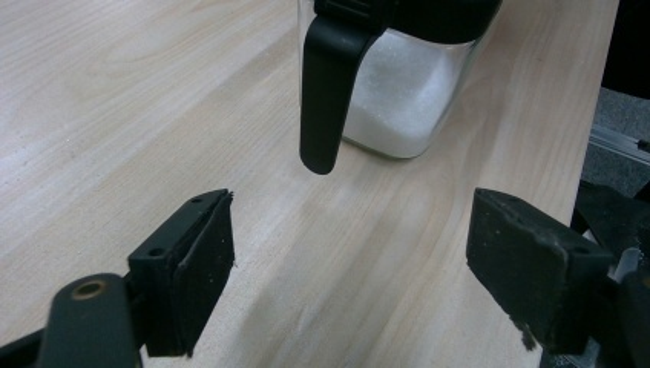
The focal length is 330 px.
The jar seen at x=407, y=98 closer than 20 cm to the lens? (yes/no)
Yes
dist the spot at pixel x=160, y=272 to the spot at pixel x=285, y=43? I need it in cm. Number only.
19.0
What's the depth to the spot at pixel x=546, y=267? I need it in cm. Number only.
6.7
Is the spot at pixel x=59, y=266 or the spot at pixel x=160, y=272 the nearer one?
spot at pixel x=160, y=272
